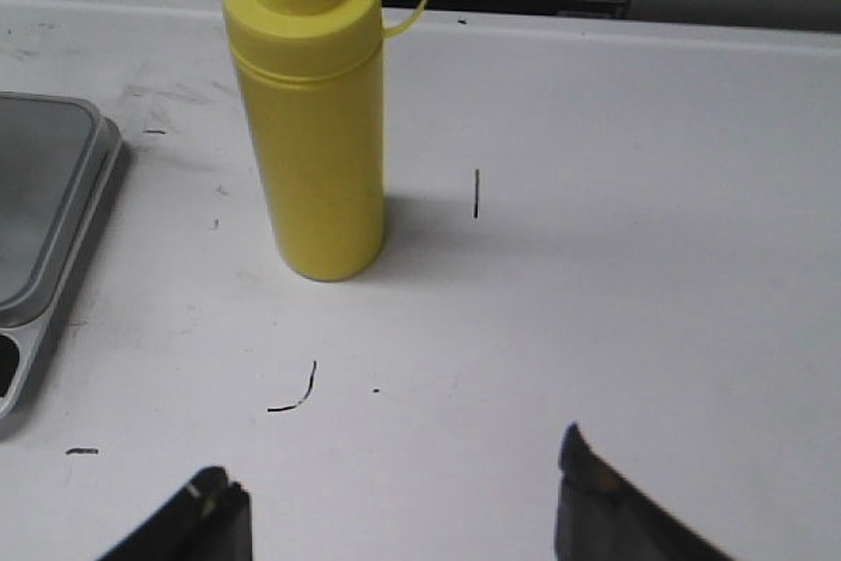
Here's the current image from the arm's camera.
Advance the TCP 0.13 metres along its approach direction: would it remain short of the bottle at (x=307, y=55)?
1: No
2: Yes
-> 2: Yes
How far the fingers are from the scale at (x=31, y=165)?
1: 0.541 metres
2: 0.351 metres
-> 2: 0.351 metres
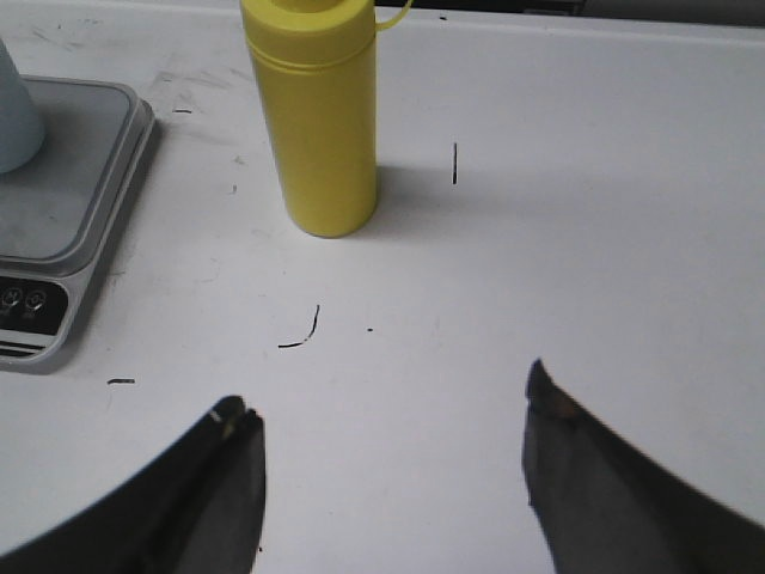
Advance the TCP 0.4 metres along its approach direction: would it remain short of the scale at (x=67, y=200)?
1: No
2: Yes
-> 1: No
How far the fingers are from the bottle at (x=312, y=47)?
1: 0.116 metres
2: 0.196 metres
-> 2: 0.196 metres
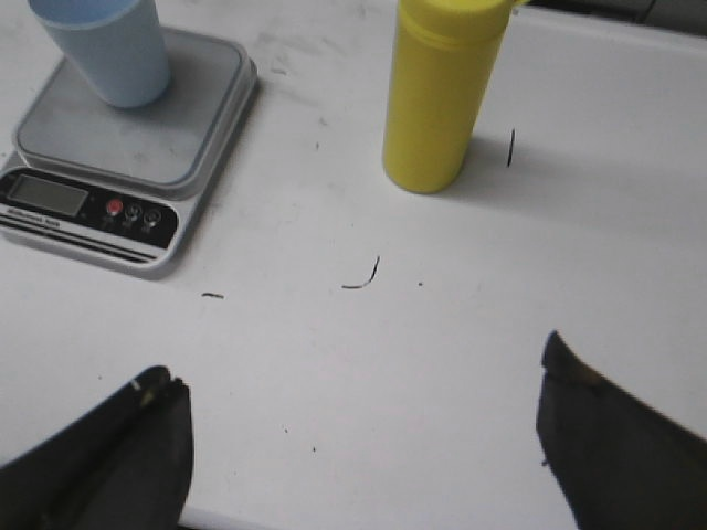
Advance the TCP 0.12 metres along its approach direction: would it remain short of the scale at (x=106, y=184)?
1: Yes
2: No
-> 1: Yes
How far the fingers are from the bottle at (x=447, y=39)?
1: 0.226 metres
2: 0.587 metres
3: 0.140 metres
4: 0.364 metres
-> 1: 0.226 metres
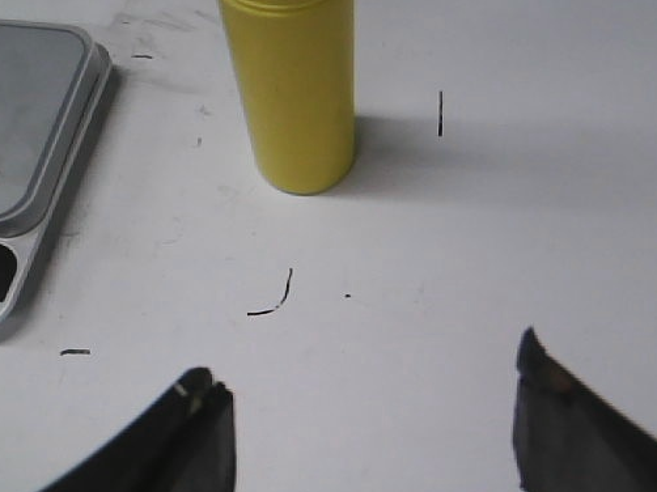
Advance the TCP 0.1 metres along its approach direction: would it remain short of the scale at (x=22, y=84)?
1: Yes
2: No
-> 1: Yes
